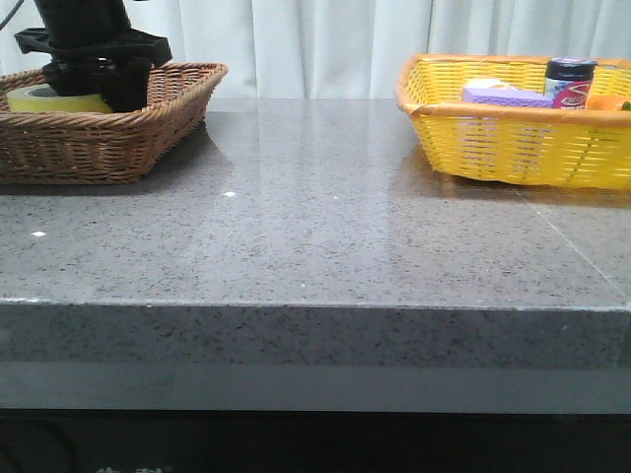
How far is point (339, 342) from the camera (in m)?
0.26
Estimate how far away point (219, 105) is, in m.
0.84
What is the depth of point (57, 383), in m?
0.30
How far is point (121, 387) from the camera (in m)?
0.30
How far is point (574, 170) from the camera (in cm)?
36.1
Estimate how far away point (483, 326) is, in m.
0.25
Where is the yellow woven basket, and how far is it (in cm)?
(506, 144), 35.9 cm
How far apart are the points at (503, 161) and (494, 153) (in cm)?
1.0
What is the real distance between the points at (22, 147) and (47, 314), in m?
0.19
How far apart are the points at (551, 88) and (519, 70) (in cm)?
15.5
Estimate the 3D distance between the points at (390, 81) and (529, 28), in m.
0.23
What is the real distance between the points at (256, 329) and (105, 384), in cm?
11.3
